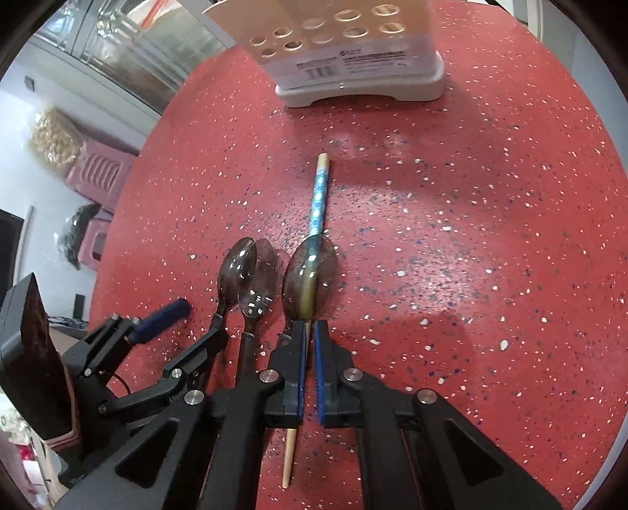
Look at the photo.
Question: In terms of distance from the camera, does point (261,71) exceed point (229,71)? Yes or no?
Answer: No.

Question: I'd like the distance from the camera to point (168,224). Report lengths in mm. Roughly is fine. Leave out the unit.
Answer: 239

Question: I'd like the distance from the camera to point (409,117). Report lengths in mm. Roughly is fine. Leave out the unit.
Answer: 141

